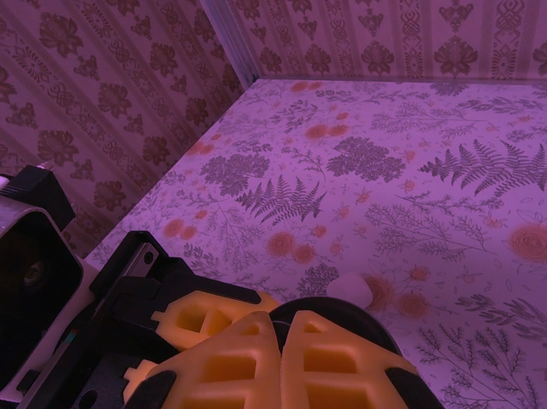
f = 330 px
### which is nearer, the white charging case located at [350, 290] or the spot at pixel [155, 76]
The white charging case located at [350, 290].

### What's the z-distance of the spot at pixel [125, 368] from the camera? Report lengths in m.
Approx. 0.110 m.

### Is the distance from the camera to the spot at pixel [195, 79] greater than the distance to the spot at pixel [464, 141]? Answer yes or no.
Yes.

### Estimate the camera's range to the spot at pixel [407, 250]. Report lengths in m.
Approx. 0.392 m.

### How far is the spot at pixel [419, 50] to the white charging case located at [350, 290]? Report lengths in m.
Approx. 0.465 m.

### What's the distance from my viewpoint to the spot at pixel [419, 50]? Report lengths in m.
Approx. 0.587 m.

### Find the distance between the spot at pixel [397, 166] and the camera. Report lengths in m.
Approx. 0.480 m.

